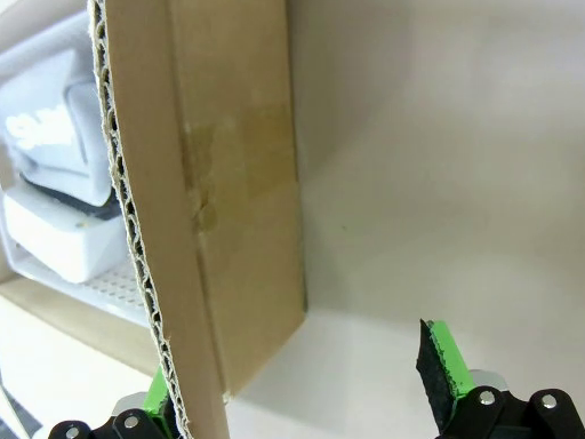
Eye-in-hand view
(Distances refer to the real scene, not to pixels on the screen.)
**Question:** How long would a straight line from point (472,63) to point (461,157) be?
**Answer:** The distance from point (472,63) to point (461,157) is 5.2 cm.

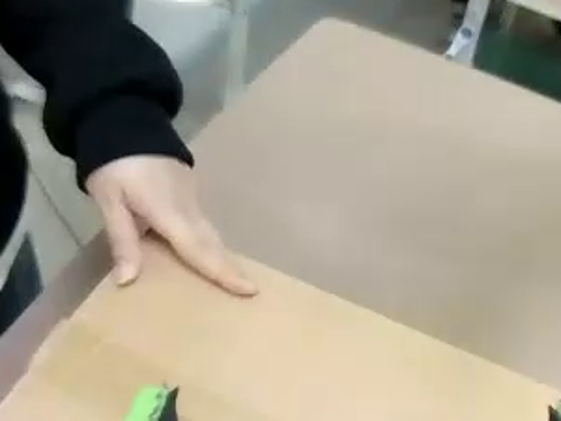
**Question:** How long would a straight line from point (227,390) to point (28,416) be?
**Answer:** The distance from point (227,390) to point (28,416) is 11.6 cm.

